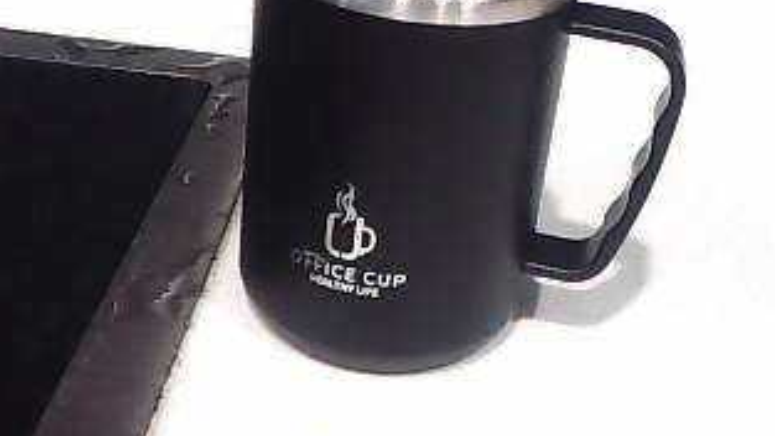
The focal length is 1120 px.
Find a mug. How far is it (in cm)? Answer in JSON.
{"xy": [417, 16], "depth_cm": 25.4}
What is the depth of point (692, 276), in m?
0.36
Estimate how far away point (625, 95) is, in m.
0.48
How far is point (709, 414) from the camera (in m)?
0.30
